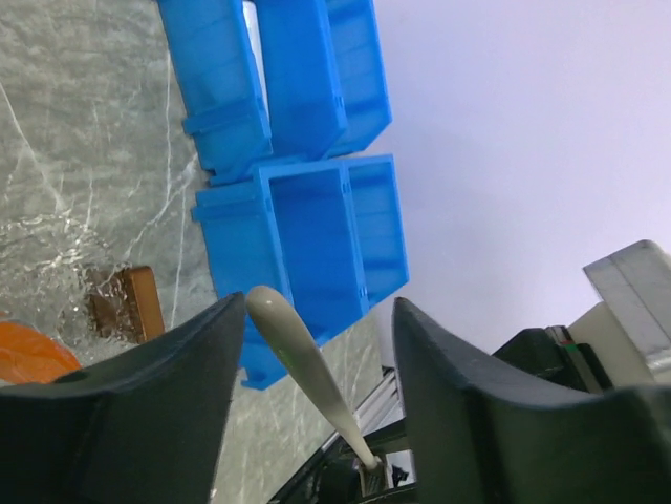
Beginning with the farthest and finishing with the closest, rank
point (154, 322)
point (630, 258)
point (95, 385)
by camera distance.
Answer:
point (154, 322) → point (630, 258) → point (95, 385)

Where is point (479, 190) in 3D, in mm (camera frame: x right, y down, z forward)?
(246, -108, 693)

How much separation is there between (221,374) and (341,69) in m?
0.601

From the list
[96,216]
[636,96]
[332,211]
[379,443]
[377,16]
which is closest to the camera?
[379,443]

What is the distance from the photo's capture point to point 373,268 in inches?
26.86

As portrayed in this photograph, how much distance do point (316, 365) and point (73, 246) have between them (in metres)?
0.305

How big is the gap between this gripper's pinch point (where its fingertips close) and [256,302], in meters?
0.035

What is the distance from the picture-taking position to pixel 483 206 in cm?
69.5

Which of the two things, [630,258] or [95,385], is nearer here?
[95,385]

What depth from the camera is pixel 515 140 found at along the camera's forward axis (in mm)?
649

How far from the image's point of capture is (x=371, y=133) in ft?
2.109

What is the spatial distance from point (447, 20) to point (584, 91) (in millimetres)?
241

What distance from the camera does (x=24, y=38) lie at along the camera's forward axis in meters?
0.322

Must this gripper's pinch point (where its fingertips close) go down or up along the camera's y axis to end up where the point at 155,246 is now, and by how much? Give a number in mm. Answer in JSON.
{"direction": "up", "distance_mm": 26}

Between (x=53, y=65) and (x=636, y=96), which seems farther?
(x=636, y=96)

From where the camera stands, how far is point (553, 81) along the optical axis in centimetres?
60.5

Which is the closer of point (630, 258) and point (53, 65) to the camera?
point (630, 258)

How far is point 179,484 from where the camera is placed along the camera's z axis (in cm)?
8.9

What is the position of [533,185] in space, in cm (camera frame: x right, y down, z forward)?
(31.7, -11.0, 64.9)

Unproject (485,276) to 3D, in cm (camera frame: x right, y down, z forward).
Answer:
(26.7, 3.9, 71.9)

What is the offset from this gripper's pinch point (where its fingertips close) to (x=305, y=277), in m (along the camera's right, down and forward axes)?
(-0.033, 0.014, 0.417)

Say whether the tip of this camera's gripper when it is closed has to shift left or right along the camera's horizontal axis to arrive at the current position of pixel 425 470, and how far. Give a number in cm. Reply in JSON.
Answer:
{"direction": "right", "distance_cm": 2.7}

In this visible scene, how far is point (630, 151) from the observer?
577mm

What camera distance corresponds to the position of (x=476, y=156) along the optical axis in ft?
2.243

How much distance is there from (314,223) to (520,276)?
382 mm

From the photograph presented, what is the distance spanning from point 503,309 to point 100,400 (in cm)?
74.1

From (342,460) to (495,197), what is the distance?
489 mm
